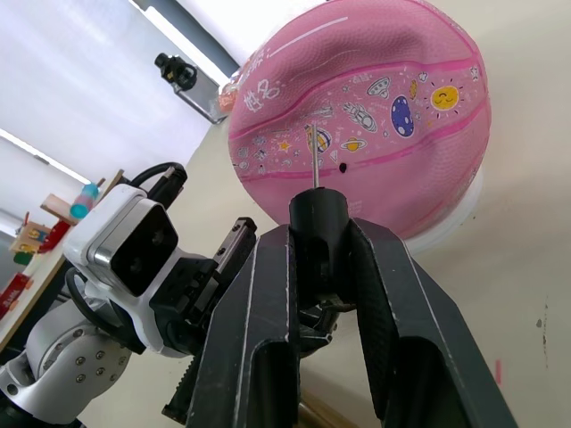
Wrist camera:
(1) depth of point (454, 28)
1: 3.6 in
2: 1.8 in
3: 14.4 in
4: 7.2 in
Solution: 4
(2) What's the depth to point (189, 335)?
1: 12.2 in
2: 18.6 in
3: 8.0 in
Solution: 3
(3) Distance of point (152, 242) from the lens?
1: 32.5 in
2: 7.6 in
3: 12.3 in
4: 20.0 in
Solution: 2
(4) Where along the depth axis is point (175, 326), counting from the camera?
1: 8.0 in
2: 14.2 in
Solution: 1
